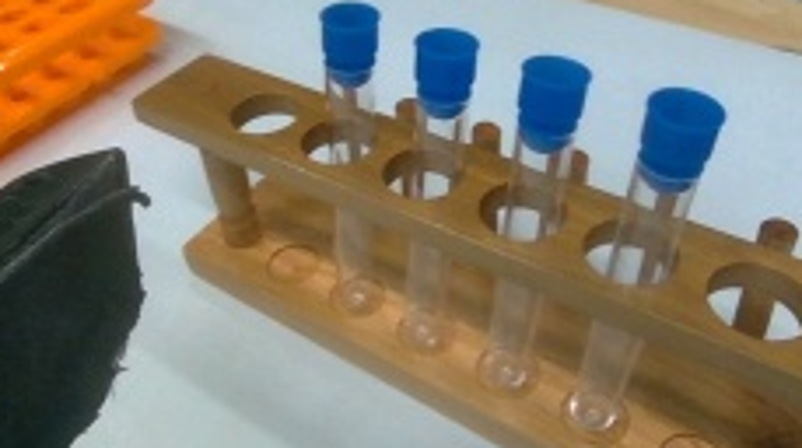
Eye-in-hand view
**Question:** Assuming the lens faces south, is the blue cap at (555,78) east or west of the blue-capped test tube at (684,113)?
**Answer:** east

**Question:** Drawing a vertical line through the blue cap at (555,78), how many of the blue-capped test tube and the blue cap at (555,78) lie strictly to its right in the picture: one or none?
**Answer:** one

